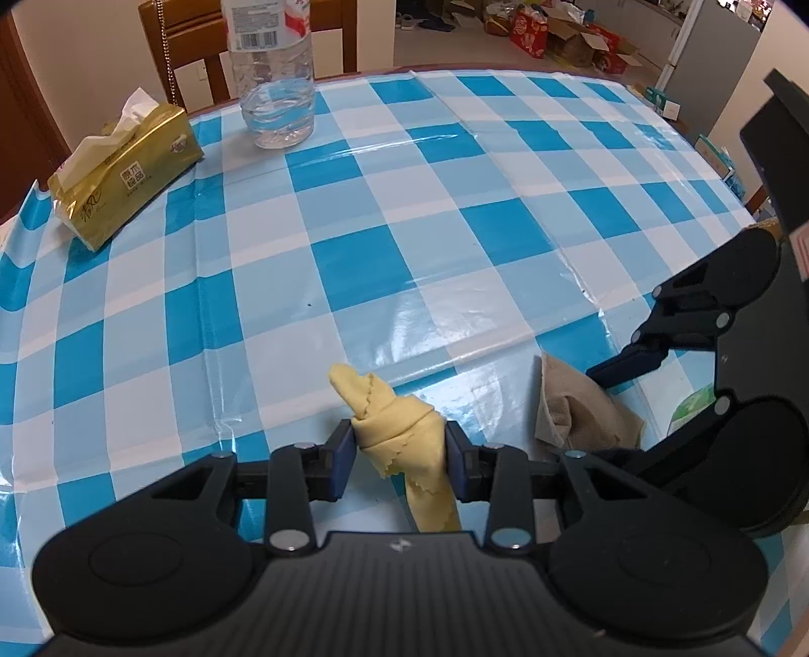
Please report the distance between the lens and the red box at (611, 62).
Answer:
The z-distance from the camera to the red box at (611, 62) is 2.134 m.
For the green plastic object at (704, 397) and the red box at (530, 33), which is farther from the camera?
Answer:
Of the green plastic object at (704, 397) and the red box at (530, 33), the more distant from the viewpoint is the red box.
